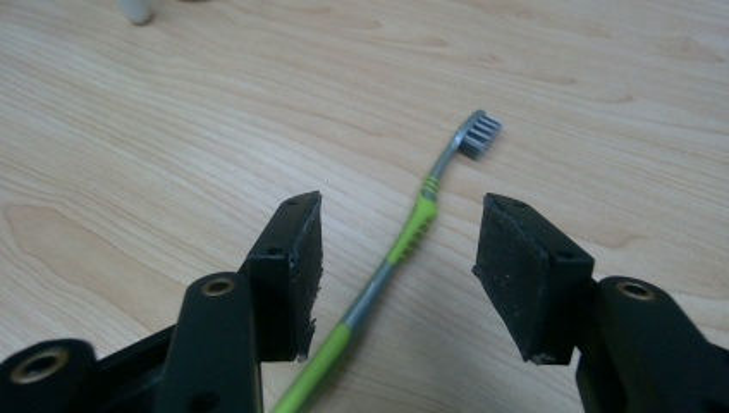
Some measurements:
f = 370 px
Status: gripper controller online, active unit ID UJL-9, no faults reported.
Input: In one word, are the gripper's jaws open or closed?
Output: Open
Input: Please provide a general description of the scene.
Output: A green and grey toothbrush lies on a light surface with a wood-grain pattern, extending between the two black jaws of a gripper. Part of a pale, rounded object is visible near the upper left edge.
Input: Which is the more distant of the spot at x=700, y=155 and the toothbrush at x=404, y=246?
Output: spot at x=700, y=155
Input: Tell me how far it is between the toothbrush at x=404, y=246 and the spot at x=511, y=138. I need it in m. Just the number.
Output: 0.096
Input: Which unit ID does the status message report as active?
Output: UJL-9
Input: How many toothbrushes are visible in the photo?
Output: One toothbrush
